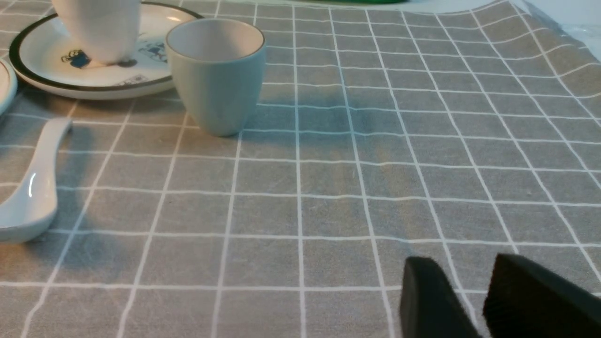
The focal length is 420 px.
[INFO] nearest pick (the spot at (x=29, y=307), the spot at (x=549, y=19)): spot at (x=29, y=307)
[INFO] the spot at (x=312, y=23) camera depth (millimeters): 537
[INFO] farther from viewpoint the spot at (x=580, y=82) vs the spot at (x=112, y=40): spot at (x=580, y=82)
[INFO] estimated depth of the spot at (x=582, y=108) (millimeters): 431
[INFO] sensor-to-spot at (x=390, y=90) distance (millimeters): 431
